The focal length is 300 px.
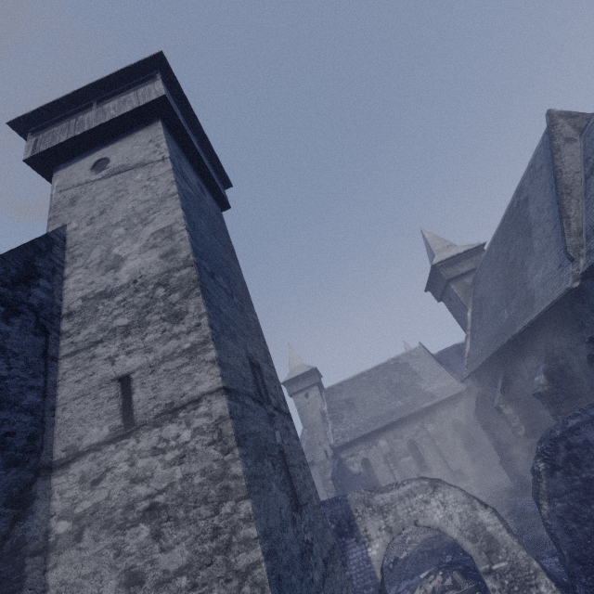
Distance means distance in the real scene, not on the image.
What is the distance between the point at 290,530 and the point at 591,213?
11.8 meters

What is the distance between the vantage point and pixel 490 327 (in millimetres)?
16438

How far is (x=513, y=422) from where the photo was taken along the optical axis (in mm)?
14578

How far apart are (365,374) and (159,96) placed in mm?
31652

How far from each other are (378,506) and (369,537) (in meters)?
0.94

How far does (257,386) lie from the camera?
17.3 feet

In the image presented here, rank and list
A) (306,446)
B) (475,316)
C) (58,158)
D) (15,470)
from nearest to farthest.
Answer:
1. (15,470)
2. (58,158)
3. (475,316)
4. (306,446)

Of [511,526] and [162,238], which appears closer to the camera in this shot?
[162,238]

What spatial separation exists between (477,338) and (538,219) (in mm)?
9125

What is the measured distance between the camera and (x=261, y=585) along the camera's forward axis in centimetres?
284

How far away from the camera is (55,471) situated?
153 inches

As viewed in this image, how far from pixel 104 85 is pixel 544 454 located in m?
15.6

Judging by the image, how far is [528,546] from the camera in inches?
458

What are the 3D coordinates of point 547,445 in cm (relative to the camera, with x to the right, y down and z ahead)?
(701, 415, 833)

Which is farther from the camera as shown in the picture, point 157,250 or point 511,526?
point 511,526

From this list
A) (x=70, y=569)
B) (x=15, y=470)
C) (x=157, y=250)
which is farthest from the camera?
(x=157, y=250)

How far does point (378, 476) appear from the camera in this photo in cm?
2567

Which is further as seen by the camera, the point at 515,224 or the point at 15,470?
the point at 515,224

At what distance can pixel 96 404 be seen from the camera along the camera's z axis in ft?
13.7

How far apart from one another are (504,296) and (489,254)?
486 cm

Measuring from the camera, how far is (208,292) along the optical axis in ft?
16.3

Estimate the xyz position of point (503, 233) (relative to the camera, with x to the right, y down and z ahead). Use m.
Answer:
(11.32, -3.49, 16.28)

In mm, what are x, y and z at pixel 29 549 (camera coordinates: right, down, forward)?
(-2990, 2824, 3316)
